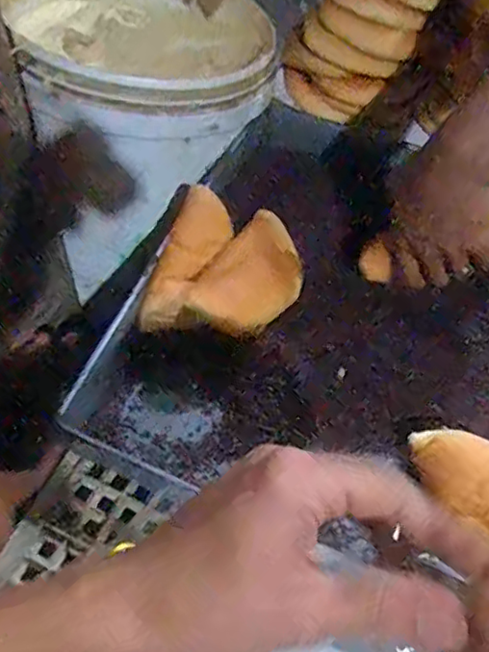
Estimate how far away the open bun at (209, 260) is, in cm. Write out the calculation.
Edge pixels: (146, 284), (303, 284)
Real span ≈ 14.5 cm
Apparent span = 303 - 146 = 157 px
Focal length ≈ 630 px
Distance from the camera = focal length * real span / apparent span = 630 * 14.5 / 157 = 58.2 cm
